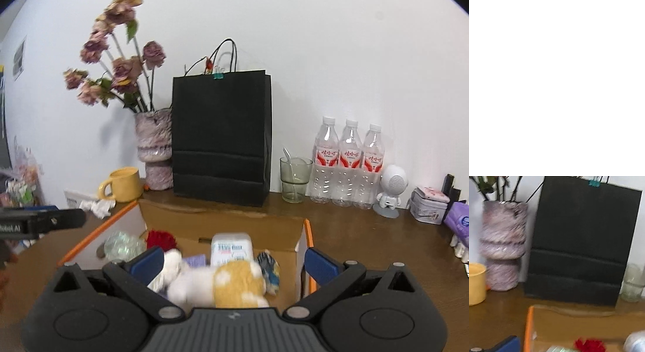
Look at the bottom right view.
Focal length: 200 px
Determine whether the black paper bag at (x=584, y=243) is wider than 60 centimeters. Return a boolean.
False
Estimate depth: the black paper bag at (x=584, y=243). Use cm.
Roughly 50.7 centimeters.
